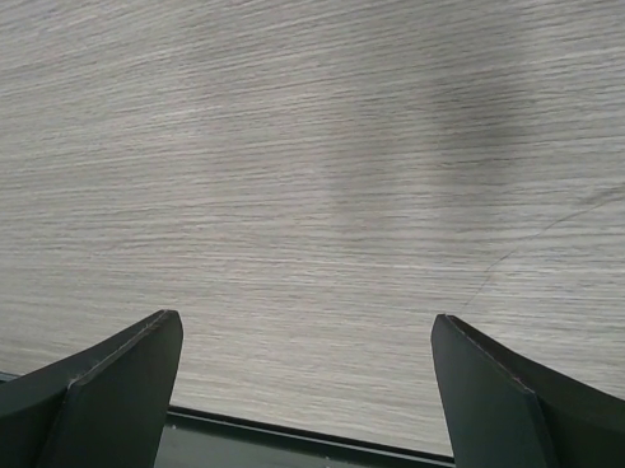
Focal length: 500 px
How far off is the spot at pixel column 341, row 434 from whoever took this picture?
29.5 cm
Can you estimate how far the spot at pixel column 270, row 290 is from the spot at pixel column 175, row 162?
8.7 cm
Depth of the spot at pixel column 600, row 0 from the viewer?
17.5 cm
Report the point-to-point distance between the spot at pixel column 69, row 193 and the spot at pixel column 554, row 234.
27.8 cm
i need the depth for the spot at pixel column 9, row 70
29.8 cm
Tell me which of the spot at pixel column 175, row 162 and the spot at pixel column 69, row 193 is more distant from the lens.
the spot at pixel column 69, row 193
